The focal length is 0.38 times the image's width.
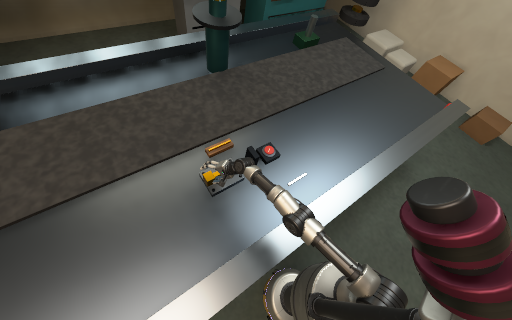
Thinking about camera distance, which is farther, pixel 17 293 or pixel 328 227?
pixel 328 227

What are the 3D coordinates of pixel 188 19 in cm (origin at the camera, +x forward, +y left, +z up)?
(277.7, 90.6, 188.5)

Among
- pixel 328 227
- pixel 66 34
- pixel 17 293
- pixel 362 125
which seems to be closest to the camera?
pixel 17 293

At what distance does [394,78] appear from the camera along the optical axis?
7.115 feet

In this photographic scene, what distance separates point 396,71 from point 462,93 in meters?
2.34

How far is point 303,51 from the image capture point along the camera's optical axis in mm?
2104

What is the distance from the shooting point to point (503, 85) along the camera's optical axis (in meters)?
3.10

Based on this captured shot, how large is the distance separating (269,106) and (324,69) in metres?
0.82

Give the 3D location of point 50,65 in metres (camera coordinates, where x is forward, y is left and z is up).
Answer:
(1.382, 1.372, 0.631)

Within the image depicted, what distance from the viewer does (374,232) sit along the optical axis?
2.15m

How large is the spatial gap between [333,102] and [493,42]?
3256 mm

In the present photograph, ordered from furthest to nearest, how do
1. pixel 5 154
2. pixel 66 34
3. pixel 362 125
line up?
pixel 66 34 > pixel 362 125 > pixel 5 154

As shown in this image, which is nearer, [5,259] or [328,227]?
[5,259]

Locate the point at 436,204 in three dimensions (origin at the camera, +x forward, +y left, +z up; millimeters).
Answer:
(213, -186, -46)

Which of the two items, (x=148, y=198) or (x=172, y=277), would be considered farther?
(x=148, y=198)

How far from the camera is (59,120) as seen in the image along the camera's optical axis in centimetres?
125.5

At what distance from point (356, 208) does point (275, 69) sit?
168.2cm

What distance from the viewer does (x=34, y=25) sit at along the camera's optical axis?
2.71 meters

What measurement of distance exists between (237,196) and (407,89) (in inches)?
82.19

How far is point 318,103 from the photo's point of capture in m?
1.76

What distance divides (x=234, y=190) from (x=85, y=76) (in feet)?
4.54

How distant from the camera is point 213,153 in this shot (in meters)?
1.30

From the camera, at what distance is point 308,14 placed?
2.41 meters
